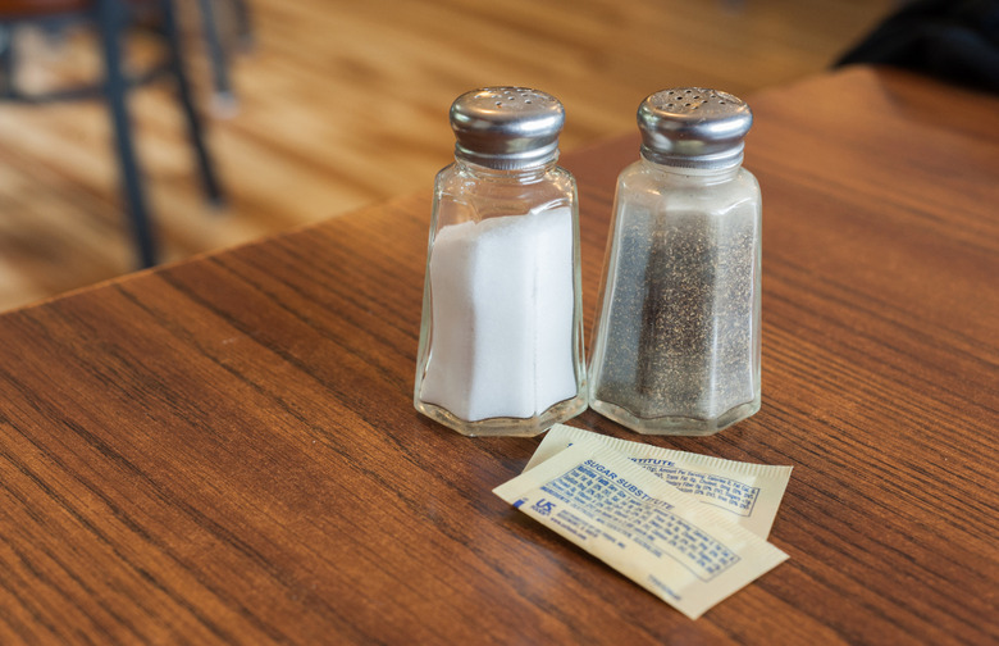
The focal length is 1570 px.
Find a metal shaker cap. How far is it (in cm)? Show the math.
Position in the image: (507, 127)
Edge pixels: (451, 126), (561, 128)
Apparent span = √((561 - 451)² + (128 - 126)²) = 110 px
Actual span ≈ 3.1 cm
Depth = focal length · actual span / apparent span = 1570 · 3.1 / 110 = 44.2 cm
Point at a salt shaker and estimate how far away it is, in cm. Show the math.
Position in the image: (503, 272)
Edge pixels: (498, 433), (509, 87)
Apparent span = √((509 - 498)² + (433 - 87)²) = 346 px
Actual span ≈ 10.2 cm
Depth = focal length · actual span / apparent span = 1570 · 10.2 / 346 = 46.3 cm
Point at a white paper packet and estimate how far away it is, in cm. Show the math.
Position in the image: (642, 526)
Edge pixels: (524, 472), (755, 577)
Apparent span = √((755 - 524)² + (577 - 472)²) = 254 px
Actual span ≈ 7.0 cm
Depth = focal length · actual span / apparent span = 1570 · 7.0 / 254 = 43.3 cm
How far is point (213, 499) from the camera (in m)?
0.44
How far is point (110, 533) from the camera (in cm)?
42.9
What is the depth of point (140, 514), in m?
0.44
